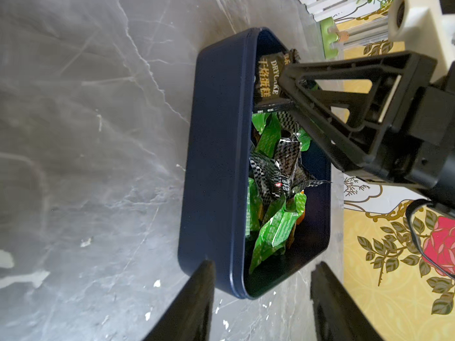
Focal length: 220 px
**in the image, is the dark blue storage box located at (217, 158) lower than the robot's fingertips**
No.

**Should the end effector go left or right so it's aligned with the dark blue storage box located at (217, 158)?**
Compared with the jaws, the dark blue storage box located at (217, 158) is off to the left.

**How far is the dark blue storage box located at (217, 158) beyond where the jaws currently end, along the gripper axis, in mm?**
The approach-axis offset between the TCP and the dark blue storage box located at (217, 158) is 74 millimeters.

